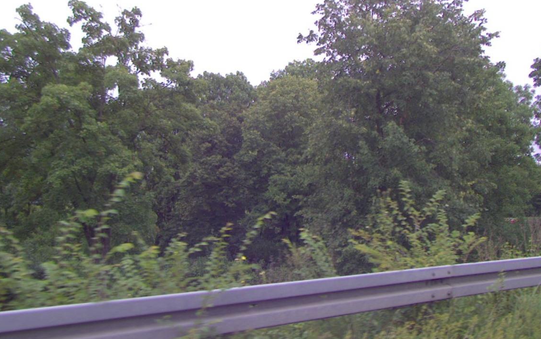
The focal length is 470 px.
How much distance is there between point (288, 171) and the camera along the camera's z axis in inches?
1257

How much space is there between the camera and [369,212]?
35.6 ft

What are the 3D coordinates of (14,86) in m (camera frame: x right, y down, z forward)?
(-9.33, -2.90, 16.69)

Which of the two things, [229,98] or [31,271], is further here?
[229,98]

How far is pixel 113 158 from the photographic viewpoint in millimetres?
15356

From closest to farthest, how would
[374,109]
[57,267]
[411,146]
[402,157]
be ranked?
1. [411,146]
2. [402,157]
3. [374,109]
4. [57,267]

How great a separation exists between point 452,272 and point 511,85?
46.4 m

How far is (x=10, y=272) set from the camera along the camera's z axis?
23724 millimetres

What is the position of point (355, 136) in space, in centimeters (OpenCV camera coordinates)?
(196, -72, 1115)

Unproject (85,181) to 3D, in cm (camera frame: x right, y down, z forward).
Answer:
(-657, 41, 1635)

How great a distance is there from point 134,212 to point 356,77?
989 cm

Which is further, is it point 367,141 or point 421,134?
point 367,141

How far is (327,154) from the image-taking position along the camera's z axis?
12671mm

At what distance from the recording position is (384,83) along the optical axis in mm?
11191

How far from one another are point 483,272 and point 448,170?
7670 mm

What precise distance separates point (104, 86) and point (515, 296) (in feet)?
52.9

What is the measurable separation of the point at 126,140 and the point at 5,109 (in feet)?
14.5

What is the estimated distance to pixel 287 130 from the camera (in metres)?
34.2

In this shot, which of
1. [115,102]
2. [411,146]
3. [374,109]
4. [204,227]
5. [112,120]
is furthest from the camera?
[204,227]

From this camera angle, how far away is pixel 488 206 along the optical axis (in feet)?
60.0

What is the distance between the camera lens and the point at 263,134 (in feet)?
111

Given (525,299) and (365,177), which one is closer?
(525,299)

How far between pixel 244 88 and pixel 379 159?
34.7 metres
